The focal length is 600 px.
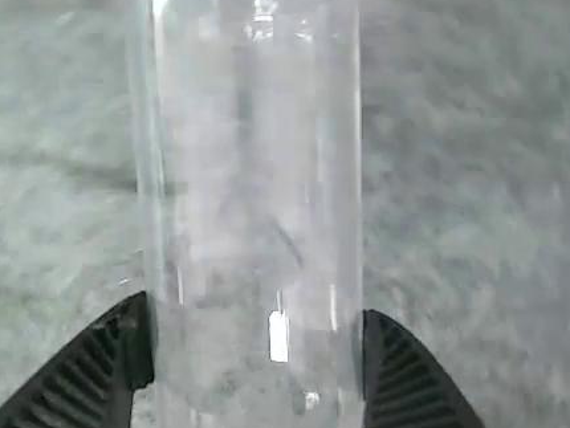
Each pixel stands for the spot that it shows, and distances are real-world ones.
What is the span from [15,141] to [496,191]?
157 millimetres

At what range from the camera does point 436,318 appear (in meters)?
0.201

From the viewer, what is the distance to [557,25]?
0.606 feet

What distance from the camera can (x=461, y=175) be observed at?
19.3cm

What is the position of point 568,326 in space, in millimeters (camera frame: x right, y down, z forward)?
(91, 37, 201)

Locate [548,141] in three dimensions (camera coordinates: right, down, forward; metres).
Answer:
(0.080, -0.022, 0.190)

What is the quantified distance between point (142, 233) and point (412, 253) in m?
0.090

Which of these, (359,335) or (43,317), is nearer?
(359,335)

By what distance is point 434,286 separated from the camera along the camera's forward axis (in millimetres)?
199

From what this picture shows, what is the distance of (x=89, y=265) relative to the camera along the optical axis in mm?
202

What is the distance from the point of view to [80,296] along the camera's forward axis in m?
0.204

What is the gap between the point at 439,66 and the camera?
188 mm

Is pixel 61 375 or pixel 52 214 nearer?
pixel 61 375

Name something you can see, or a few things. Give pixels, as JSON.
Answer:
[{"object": "clear plastic bottle", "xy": [249, 146]}]

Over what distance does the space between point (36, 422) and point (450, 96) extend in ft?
0.491

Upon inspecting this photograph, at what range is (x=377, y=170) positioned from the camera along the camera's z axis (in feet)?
0.635

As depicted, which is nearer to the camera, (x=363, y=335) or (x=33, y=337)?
(x=363, y=335)

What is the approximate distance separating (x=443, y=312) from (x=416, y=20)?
3.66 inches
